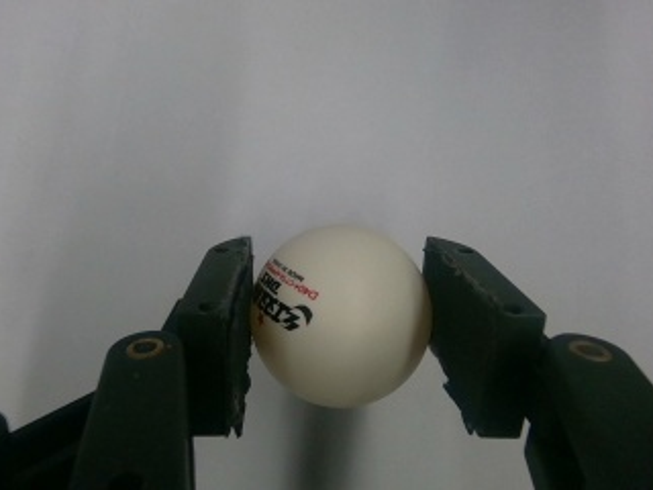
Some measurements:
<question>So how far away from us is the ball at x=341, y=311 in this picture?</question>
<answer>The distance between the lens and the ball at x=341, y=311 is 73 mm.</answer>
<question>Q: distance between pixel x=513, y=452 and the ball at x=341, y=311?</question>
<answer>The distance of pixel x=513, y=452 from the ball at x=341, y=311 is about 98 mm.</answer>
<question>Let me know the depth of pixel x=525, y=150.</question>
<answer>Pixel x=525, y=150 sits 156 mm from the camera.</answer>
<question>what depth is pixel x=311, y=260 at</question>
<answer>The range from the camera to pixel x=311, y=260 is 79 mm.</answer>
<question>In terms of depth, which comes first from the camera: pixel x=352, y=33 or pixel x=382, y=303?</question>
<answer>From the camera's viewpoint, the closer of pixel x=352, y=33 and pixel x=382, y=303 is pixel x=382, y=303.</answer>
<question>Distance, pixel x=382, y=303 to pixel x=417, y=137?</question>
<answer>Measured point to point, pixel x=382, y=303 and pixel x=417, y=137 are 95 mm apart.</answer>
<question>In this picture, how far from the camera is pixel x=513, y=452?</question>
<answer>Pixel x=513, y=452 appears at a camera distance of 137 mm.</answer>
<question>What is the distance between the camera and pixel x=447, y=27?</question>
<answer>From the lens, pixel x=447, y=27 is about 164 mm away.</answer>
